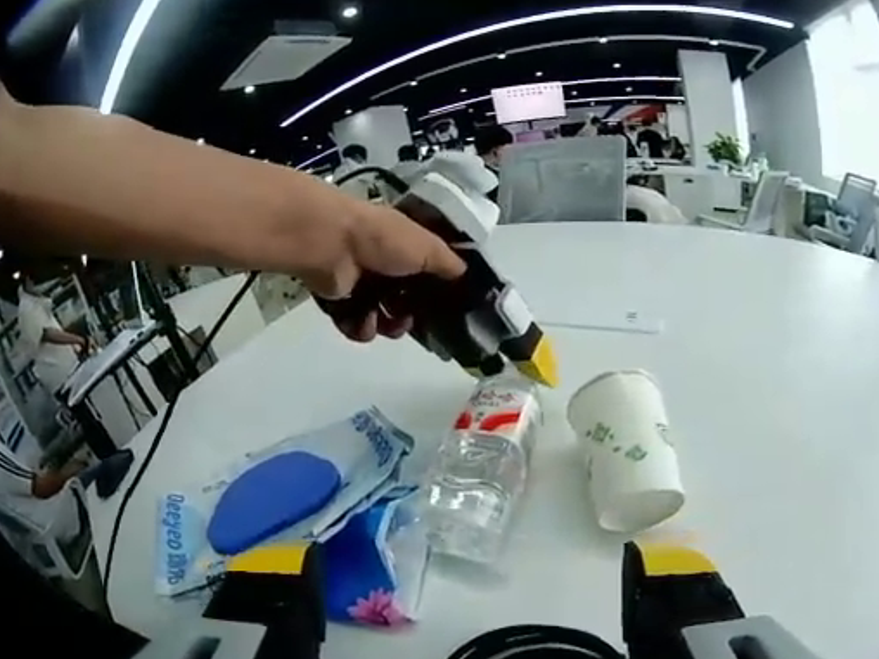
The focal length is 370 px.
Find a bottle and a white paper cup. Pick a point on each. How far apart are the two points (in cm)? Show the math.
Bottle: at (474, 485), depth ≈ 21.1 cm
White paper cup: at (616, 412), depth ≈ 20.6 cm
Gap in the image plane ≈ 9.5 cm
Depth gap = 21.1 − 20.6 = 0.5 cm
Straight-line distance = √(gap in the image plane² + depth gap²) = √(9.5² + 0.5²) = 9.5 cm
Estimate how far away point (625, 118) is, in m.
3.970
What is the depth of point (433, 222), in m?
0.227
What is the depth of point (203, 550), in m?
0.187
